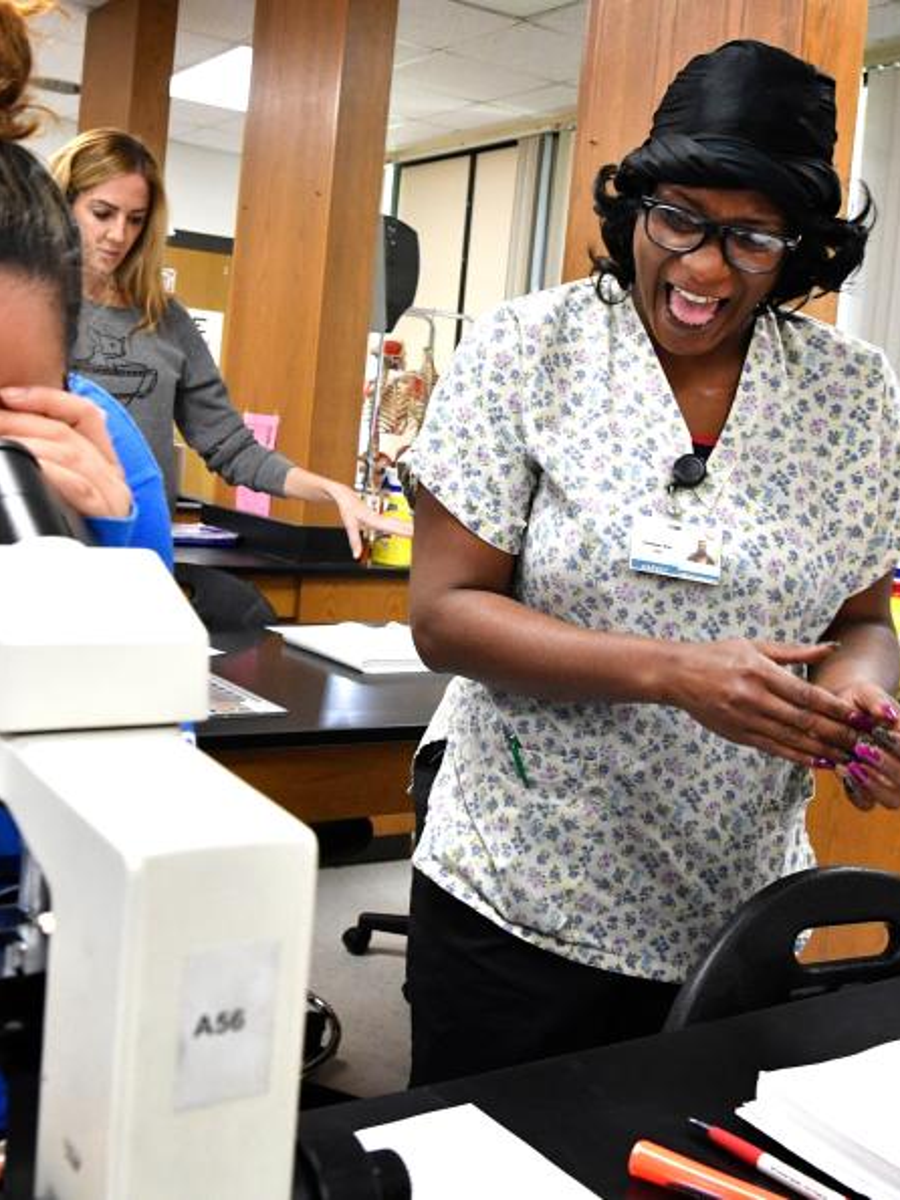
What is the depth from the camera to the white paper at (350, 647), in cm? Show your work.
Edges: (273, 630), (427, 672)
True size across the view ~ 29.4 cm
Size in the image = sqrt((427 - 273)**2 + (672 - 630)**2) = 160 px
Focal length ~ 1380 px
Distance from the camera = focal length * true size / size in the image = 1380 * 29.4 / 160 = 253.6 cm
